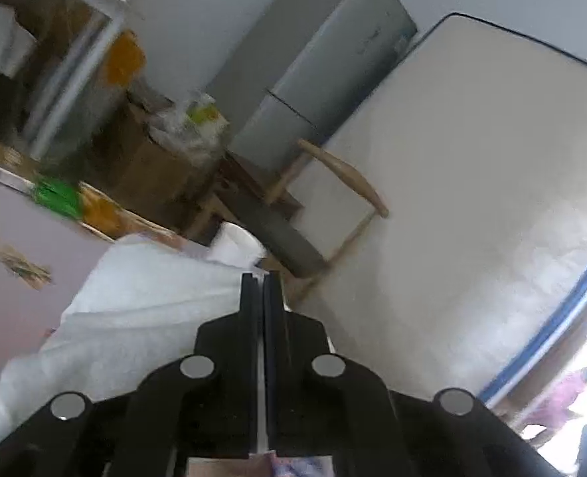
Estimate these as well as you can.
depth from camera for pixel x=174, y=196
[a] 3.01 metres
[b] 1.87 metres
[b]
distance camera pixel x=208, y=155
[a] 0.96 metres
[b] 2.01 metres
[b]
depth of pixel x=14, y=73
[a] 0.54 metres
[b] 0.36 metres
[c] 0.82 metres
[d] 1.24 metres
[d]
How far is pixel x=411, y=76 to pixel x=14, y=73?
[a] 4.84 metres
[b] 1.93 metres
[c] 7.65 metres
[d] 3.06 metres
[b]
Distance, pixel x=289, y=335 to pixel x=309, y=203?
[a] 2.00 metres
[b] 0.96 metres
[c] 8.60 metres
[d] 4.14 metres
[a]
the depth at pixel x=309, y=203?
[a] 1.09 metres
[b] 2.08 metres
[b]
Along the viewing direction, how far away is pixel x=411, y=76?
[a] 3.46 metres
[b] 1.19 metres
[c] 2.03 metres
[c]
